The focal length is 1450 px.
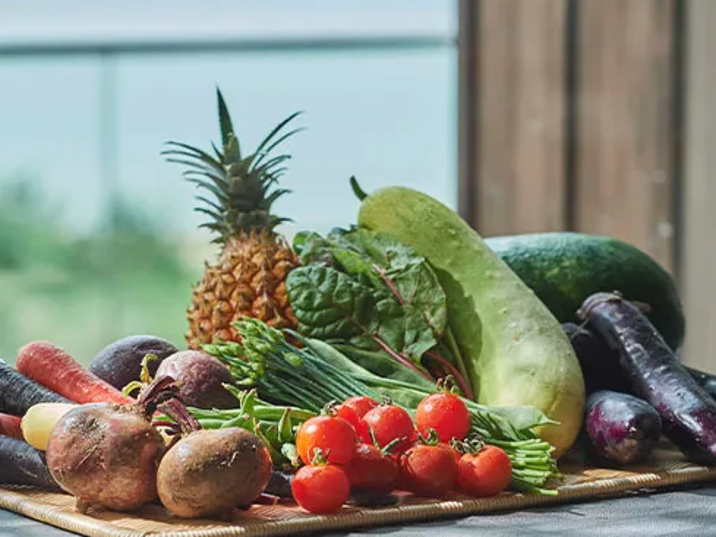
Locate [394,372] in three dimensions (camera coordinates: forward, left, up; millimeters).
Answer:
(2346, -59, -168)

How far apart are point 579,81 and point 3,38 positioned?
2109 mm

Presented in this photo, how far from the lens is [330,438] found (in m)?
1.84

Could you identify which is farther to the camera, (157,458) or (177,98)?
(177,98)

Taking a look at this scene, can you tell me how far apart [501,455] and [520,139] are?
2.51 metres

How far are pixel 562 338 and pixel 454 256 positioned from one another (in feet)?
0.92

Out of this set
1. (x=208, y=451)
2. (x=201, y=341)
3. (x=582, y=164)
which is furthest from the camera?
(x=582, y=164)

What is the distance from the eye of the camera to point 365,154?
4839 mm

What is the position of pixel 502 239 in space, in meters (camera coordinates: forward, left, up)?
(2.87, -0.29, 0.06)

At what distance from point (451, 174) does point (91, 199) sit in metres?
1.18

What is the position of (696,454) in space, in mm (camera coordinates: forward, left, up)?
(2182, -507, -279)

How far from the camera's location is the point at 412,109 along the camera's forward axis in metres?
4.73

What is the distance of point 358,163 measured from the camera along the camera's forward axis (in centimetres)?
483

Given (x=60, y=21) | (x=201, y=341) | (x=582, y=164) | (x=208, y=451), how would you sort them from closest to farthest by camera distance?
(x=208, y=451), (x=201, y=341), (x=582, y=164), (x=60, y=21)

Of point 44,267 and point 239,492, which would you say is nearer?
point 239,492

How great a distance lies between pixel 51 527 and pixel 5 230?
3324 millimetres

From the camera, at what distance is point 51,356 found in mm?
2180

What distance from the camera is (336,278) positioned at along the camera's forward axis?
7.86 feet

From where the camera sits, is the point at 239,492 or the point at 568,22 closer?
the point at 239,492

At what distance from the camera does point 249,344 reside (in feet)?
7.20

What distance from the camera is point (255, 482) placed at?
1.77m

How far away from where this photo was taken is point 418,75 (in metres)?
4.64

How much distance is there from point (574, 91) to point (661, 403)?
2228 millimetres
